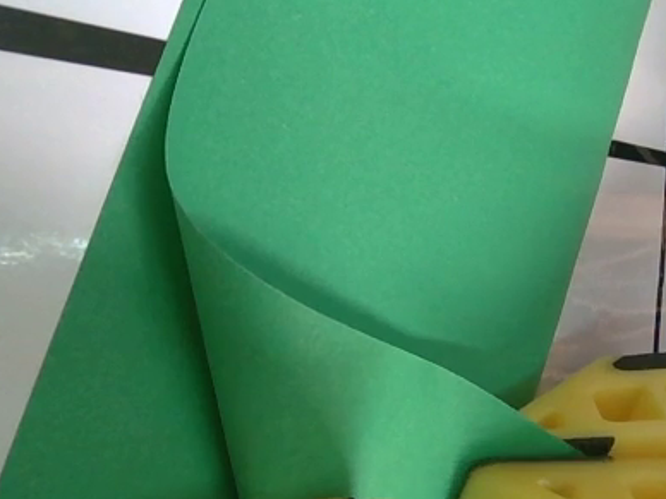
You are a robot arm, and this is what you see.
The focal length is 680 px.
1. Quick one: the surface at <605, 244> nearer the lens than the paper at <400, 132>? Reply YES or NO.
NO.
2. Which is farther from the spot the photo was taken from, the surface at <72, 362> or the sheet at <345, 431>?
sheet at <345, 431>
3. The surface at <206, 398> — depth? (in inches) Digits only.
3.1
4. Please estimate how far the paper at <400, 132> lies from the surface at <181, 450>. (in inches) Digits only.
2.1
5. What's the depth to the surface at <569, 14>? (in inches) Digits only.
5.2
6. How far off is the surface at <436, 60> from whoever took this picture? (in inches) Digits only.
4.1
